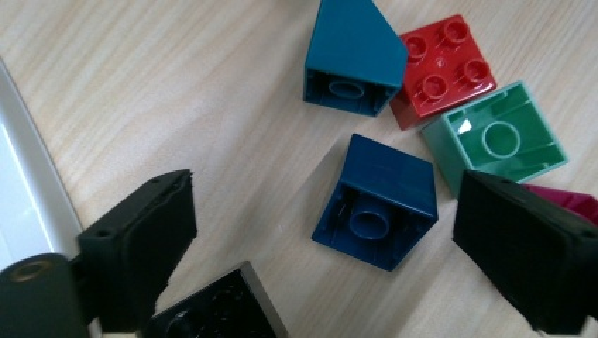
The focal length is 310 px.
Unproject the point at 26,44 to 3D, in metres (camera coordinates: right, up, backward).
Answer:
(-0.119, 0.055, -0.133)

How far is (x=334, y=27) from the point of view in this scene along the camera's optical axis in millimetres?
100

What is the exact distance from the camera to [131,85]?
0.13 m

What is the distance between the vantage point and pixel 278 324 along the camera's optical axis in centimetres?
10.7

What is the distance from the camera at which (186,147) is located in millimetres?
126

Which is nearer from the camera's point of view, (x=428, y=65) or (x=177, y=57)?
(x=428, y=65)

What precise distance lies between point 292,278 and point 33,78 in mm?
139

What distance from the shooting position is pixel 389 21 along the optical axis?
0.439 feet

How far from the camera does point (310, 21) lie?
0.439 ft

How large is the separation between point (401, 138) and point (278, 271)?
7.3 centimetres

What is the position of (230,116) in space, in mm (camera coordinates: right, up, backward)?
(-29, 22, -128)

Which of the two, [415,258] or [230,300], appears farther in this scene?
[415,258]

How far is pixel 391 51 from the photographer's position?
3.88 inches

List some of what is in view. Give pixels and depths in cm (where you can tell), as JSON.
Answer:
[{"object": "teal brick", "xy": [353, 57], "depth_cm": 9.8}, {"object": "green brick", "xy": [497, 138], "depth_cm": 10.9}, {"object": "red brick", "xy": [442, 66], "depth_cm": 11.2}, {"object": "maroon brick", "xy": [563, 202]}, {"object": "dark blue brick", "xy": [378, 204], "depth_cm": 10.0}, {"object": "black brick", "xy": [226, 302], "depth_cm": 9.7}]

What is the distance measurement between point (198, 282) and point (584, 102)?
17.6 cm

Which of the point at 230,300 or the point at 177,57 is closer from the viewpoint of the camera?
the point at 230,300

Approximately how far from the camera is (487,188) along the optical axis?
7.7 cm
